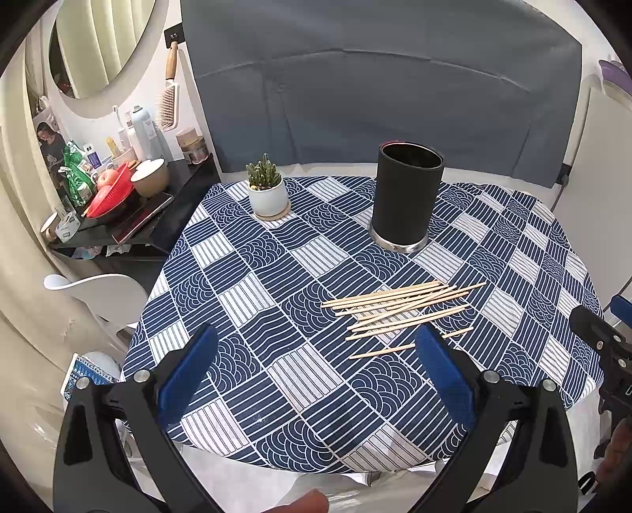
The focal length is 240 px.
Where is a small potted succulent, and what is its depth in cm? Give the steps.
Location: (266, 191)
Endpoints: (248, 191), (283, 181)
Span in pixels = √((283 - 248)² + (191 - 181)²) = 36 px
True span ≈ 7.1 cm
Distance from the camera = focal length · true span / span in pixels = 240 · 7.1 / 36 = 47.3 cm
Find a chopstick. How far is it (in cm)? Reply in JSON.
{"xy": [409, 346], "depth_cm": 29.4}
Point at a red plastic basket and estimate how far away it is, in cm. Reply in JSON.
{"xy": [121, 189], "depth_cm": 43.2}
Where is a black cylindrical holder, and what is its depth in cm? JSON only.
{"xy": [409, 168], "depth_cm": 30.2}
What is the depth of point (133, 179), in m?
0.441
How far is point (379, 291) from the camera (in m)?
0.360
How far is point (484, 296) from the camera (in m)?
0.332
